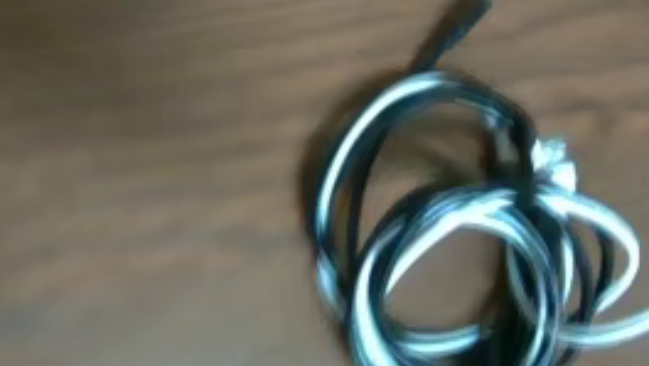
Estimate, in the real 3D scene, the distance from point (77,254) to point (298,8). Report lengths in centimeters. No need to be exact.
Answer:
12 centimeters
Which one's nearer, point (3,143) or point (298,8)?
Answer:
Point (3,143)
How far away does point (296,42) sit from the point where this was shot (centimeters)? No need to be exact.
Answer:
30 centimeters
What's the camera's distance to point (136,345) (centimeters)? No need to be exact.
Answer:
26 centimeters
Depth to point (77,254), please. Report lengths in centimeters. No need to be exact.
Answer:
26 centimeters
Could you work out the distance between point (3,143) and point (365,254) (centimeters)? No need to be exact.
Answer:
12 centimeters
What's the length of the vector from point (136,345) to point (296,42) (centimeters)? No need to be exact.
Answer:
12 centimeters
